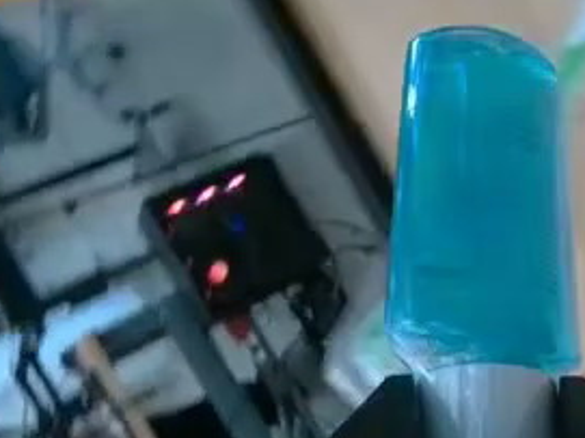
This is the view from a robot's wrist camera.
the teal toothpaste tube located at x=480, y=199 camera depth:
104 mm
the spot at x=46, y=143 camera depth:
3538 mm
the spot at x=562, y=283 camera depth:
99 mm
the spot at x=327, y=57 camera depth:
428 mm
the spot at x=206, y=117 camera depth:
2948 mm
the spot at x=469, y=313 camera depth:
97 mm
